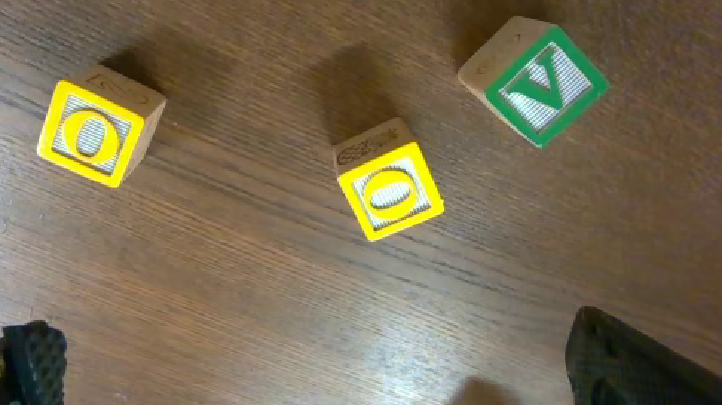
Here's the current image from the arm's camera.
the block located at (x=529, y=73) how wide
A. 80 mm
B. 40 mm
B.
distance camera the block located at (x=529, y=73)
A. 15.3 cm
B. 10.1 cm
A.
